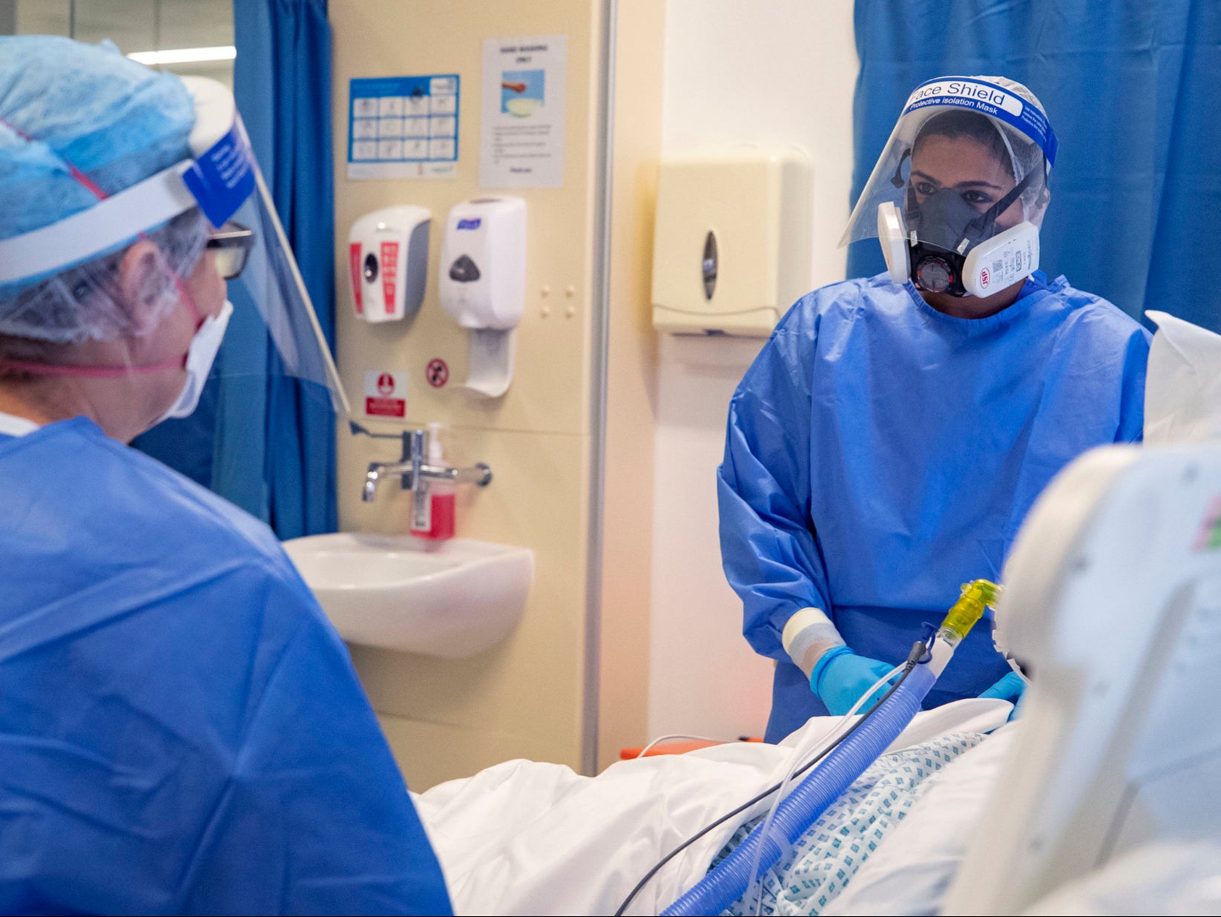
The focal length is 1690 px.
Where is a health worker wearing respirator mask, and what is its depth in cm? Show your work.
Position in the image: (918, 409)
Edge pixels: (782, 737), (1031, 96)
Apparent span = √((1031 - 782)² + (737 - 96)²) = 688 px
True span ≈ 78.9 cm
Depth = focal length · true span / apparent span = 1690 · 78.9 / 688 = 193.8 cm
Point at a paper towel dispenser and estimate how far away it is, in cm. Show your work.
Position in the image: (731, 238)
Edge pixels: (697, 331), (765, 148)
Apparent span = √((765 - 697)² + (331 - 148)²) = 195 px
True span ≈ 29.6 cm
Depth = focal length · true span / apparent span = 1690 · 29.6 / 195 = 256.5 cm
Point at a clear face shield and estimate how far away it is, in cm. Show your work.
Position in the image: (960, 189)
Edge pixels: (926, 289), (996, 84)
Apparent span = √((996 - 926)² + (289 - 84)²) = 217 px
True span ≈ 24.7 cm
Depth = focal length · true span / apparent span = 1690 · 24.7 / 217 = 192.4 cm
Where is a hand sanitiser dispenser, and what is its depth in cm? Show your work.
Position in the image: (486, 283)
Edge pixels: (484, 198), (489, 396)
Apparent span = √((489 - 484)² + (396 - 198)²) = 198 px
True span ≈ 29.8 cm
Depth = focal length · true span / apparent span = 1690 · 29.8 / 198 = 254.4 cm
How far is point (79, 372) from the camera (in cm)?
149.1
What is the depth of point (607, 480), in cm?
259.3
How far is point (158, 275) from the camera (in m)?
1.495
